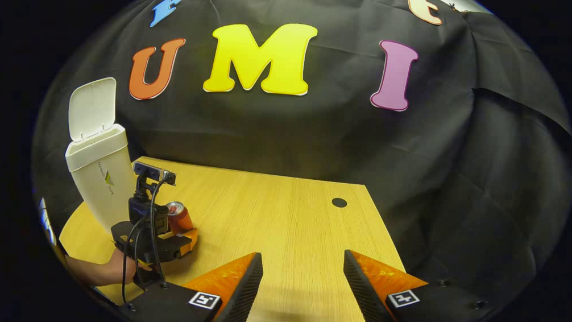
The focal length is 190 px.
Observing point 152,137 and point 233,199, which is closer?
point 233,199

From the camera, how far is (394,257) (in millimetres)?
381

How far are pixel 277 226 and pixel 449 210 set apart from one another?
0.700m

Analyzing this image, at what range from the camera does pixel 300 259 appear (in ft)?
1.292

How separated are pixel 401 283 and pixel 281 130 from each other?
24.32 inches

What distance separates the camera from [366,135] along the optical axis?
621 millimetres

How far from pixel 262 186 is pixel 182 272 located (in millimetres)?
467

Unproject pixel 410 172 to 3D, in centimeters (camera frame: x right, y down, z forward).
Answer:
(54.7, 4.7, 66.7)

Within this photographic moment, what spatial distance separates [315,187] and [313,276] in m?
0.428

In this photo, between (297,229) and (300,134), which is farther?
(300,134)

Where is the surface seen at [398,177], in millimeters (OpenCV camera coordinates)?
(501, 75, 695)

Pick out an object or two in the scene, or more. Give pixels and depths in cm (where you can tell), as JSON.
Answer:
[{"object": "can", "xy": [179, 217], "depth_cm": 35.4}, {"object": "bin", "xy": [99, 182]}]

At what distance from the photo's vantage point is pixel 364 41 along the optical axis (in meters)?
0.451

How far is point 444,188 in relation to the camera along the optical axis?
21.68 inches

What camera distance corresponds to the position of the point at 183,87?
22.58 inches

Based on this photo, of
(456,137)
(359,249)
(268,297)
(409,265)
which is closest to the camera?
(268,297)

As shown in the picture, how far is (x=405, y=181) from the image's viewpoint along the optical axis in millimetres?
698

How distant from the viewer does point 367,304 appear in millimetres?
66
